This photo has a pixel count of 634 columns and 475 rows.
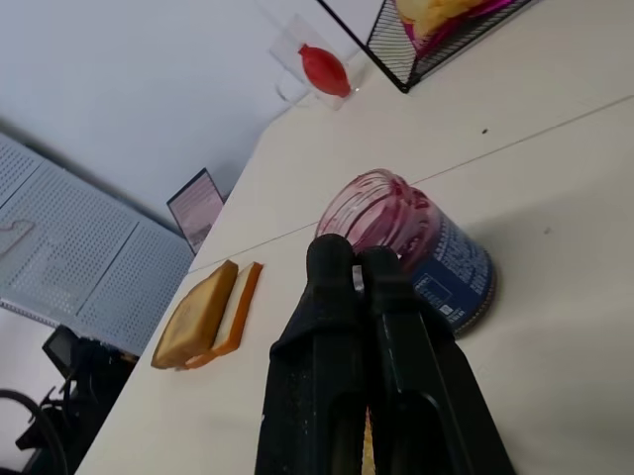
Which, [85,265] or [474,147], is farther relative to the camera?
[85,265]

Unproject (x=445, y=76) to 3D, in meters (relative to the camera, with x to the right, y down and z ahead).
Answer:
(0.124, -0.150, 0.360)

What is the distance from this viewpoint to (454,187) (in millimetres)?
260

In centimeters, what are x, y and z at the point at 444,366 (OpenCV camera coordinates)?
(2.2, 2.1, 6.5)

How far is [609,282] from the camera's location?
0.153 meters

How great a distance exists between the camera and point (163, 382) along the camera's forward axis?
18.83 inches

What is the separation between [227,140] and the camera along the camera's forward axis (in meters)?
0.959

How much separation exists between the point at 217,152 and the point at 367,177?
0.897 meters

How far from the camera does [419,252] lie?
16.2 cm

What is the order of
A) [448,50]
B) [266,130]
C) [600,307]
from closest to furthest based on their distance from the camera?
[600,307]
[448,50]
[266,130]

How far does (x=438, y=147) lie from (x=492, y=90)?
0.056 meters

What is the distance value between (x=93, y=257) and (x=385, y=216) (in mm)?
1428

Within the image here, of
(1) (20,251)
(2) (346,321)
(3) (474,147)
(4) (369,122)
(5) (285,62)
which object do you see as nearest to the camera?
(2) (346,321)

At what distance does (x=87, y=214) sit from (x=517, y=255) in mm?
1462

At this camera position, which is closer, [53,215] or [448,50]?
[448,50]

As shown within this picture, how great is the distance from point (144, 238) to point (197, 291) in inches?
42.81

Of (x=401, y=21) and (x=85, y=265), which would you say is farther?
(x=85, y=265)

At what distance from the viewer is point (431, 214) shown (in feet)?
0.551

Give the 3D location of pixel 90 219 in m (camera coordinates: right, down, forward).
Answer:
(-0.773, -0.067, 1.357)

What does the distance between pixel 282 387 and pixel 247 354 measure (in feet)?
1.005

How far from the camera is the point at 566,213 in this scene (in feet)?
0.606

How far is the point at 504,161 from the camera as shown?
237 millimetres

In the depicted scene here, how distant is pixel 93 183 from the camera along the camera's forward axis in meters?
1.415
